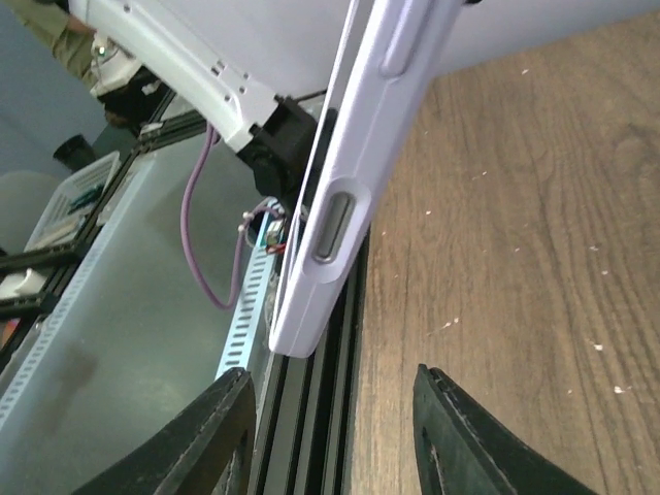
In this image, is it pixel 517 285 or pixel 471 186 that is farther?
pixel 471 186

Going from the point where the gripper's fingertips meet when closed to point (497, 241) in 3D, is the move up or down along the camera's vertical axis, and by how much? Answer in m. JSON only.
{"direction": "up", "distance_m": 0.040}

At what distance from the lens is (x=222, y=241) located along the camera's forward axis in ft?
1.910

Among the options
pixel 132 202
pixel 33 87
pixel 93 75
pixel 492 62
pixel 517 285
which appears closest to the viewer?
pixel 517 285

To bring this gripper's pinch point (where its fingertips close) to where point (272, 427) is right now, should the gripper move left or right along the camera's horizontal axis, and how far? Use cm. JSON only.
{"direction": "left", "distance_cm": 5.4}

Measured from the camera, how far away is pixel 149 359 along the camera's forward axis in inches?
19.60

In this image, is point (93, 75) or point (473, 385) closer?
point (473, 385)

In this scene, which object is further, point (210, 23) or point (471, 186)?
point (210, 23)

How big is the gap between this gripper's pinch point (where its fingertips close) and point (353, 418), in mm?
285

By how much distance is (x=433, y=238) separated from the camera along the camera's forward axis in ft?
1.423

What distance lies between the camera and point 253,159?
0.428 metres

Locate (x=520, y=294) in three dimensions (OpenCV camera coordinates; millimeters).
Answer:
(172, 42, 358)

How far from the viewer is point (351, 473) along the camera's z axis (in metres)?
0.327

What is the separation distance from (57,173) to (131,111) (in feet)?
7.009

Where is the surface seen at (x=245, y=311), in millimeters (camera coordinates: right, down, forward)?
(-98, 77, 479)

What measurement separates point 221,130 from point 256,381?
10.31 inches

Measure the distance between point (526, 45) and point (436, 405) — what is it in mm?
704

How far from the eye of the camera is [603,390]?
0.951ft

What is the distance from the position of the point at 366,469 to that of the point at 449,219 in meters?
0.262

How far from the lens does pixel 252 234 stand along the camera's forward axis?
0.563m

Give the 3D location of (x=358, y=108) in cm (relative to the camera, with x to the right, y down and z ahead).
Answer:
(0.5, -2.2, 6.5)

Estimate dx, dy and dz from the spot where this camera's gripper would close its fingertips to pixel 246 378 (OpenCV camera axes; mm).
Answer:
(-20, -4, -2)

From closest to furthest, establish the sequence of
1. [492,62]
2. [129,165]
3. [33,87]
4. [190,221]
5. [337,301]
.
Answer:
[337,301] < [492,62] < [190,221] < [129,165] < [33,87]

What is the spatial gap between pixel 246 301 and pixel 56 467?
0.284 m

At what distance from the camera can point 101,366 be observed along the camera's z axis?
52.6 cm

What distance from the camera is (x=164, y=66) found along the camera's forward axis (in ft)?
1.259

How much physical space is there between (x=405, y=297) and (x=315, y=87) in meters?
0.488
